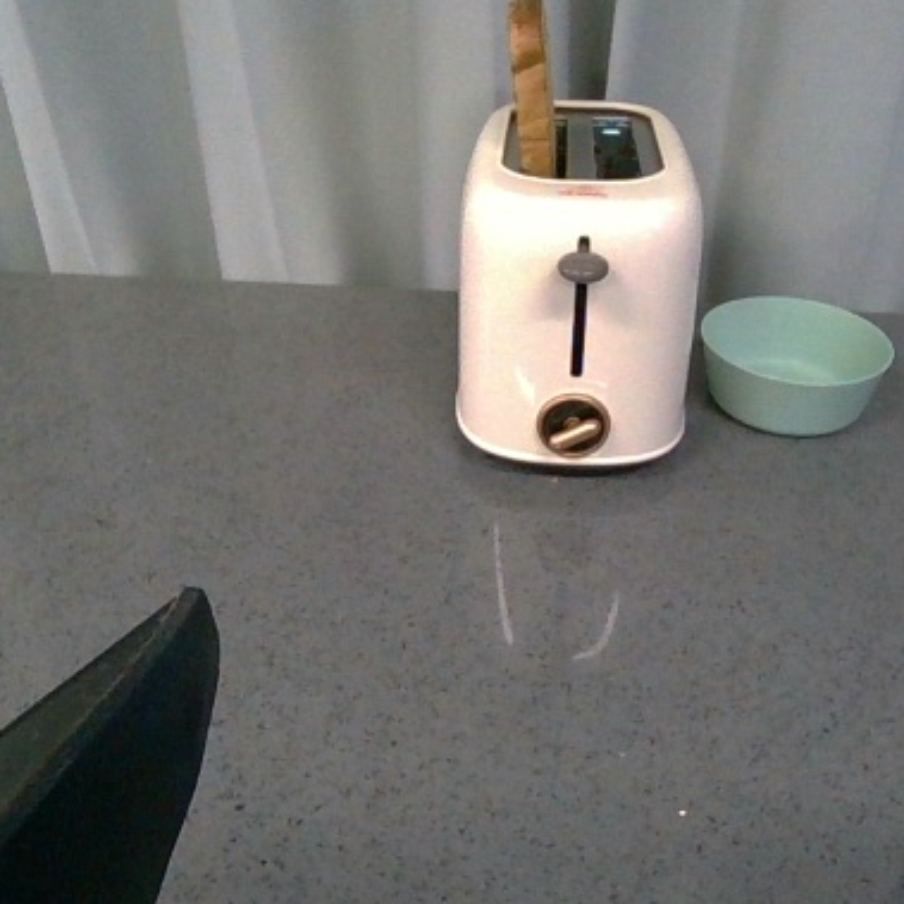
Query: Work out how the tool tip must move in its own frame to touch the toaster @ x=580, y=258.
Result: right by 1.2 in, down by 3.5 in, forward by 14.2 in
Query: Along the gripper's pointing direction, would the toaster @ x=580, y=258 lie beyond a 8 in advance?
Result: yes
